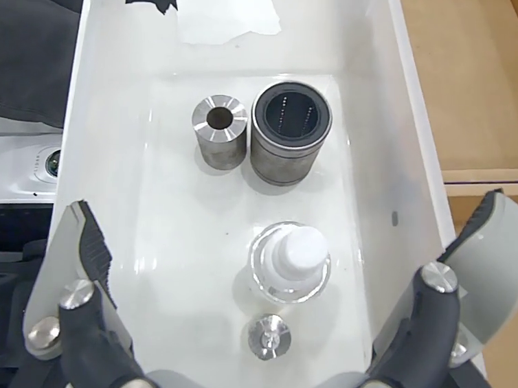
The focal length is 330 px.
Q: Identify whichever of the small silver stud and the silver cylinder lies farther from the camera.
[A] the silver cylinder
[B] the small silver stud
A: A
Q: What gripper opening do I need for the small silver stud?
[A] 7.0 centimetres
[B] 2.5 centimetres
[C] 4.2 centimetres
[D] 11.9 centimetres
A: B
